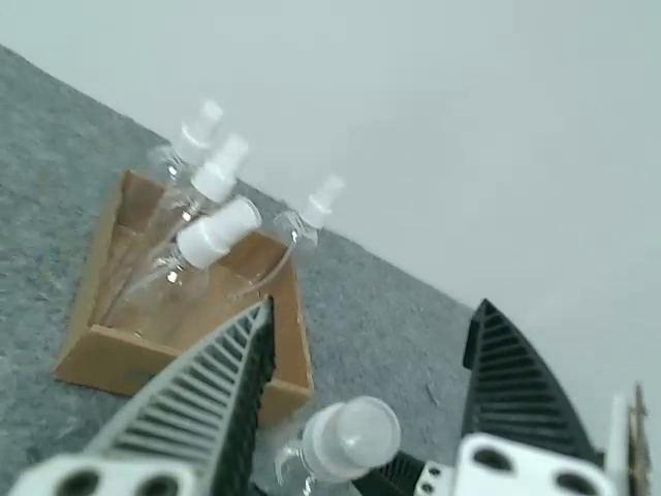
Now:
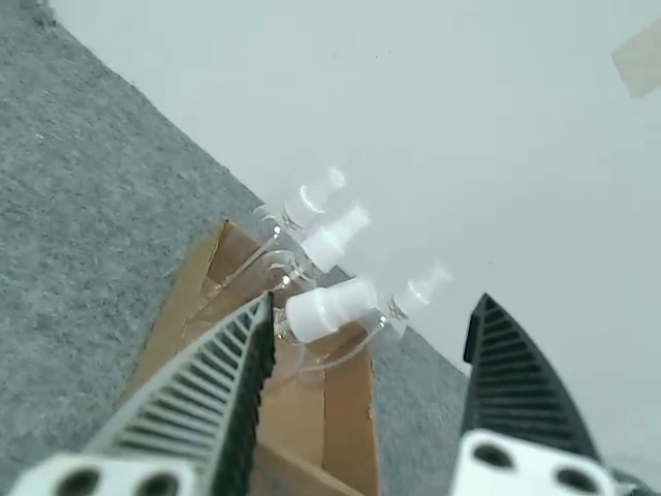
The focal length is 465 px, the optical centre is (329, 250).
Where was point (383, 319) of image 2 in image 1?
[295, 234]
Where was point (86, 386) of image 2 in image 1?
[23, 344]
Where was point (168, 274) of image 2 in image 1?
[86, 232]
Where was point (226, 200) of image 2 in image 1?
[134, 150]
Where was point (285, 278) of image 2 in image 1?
[186, 215]
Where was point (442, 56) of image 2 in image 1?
out of view
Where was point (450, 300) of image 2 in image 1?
[376, 205]
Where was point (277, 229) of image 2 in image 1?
[172, 170]
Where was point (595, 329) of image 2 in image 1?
[510, 206]
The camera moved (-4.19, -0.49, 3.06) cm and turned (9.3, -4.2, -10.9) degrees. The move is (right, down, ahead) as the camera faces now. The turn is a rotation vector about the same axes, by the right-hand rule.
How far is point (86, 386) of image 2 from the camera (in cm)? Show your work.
In image 1: (23, 344)
Lens distortion: small
Without the rotation = (23, 344) rotated by (-9.3, 4.2, 10.9) degrees = (41, 362)
Parallax in x = 41 - 86 = -45 px
Pixels from centre = 41 - 329 = -288 px
Depth = (focal length × move right - pixels from centre × move ahead) / parallax = (465 × (-4.19) - (-288) × 3.06) / (-45) = (-1948.35 - (-881.28)) / (-45) = -1067.07 / (-45) = 23.7 cm
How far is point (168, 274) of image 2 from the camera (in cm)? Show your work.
In image 1: (86, 232)
Lens distortion: small
Without the rotation = (86, 232) rotated by (-9.3, 4.2, 10.9) degrees = (128, 266)
Parallax in x = 128 - 168 = -40 px
Pixels from centre = 128 - 329 = -201 px
Depth = (focal length × move right - pixels from centre × move ahead) / parallax = (465 × (-4.19) - (-201) × 3.06) / (-40) = (-1948.35 - (-615.06)) / (-40) = -1333.29 / (-40) = 33.3 cm
